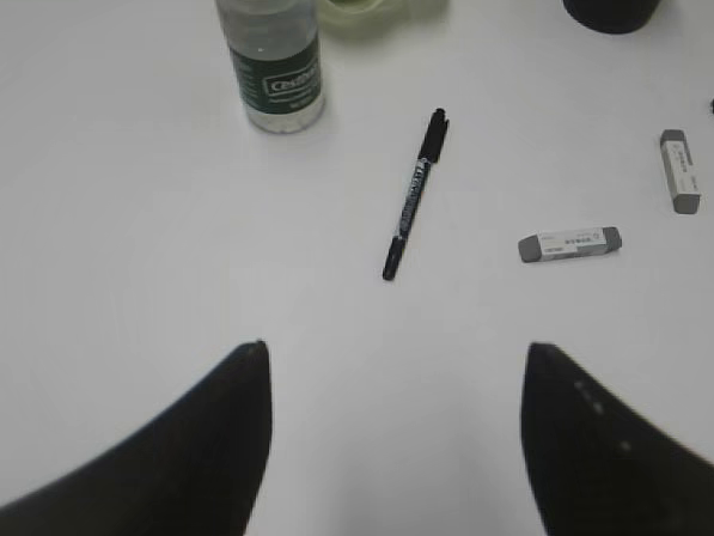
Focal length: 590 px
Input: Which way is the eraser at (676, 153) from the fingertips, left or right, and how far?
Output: 20.4 cm right to line up with the eraser at (676, 153).
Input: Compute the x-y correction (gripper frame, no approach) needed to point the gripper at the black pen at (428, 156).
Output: The alignment correction needed for the black pen at (428, 156) in the tool frame is 2.8 cm right and 2.9 cm down.
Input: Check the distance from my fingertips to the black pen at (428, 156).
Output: Distance is 30.7 cm.
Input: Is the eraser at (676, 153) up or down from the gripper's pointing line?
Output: In the gripper frame, pointing straight at the eraser at (676, 153) requires the gripper to move down.
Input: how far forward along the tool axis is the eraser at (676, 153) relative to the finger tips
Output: Something like 31.4 cm.
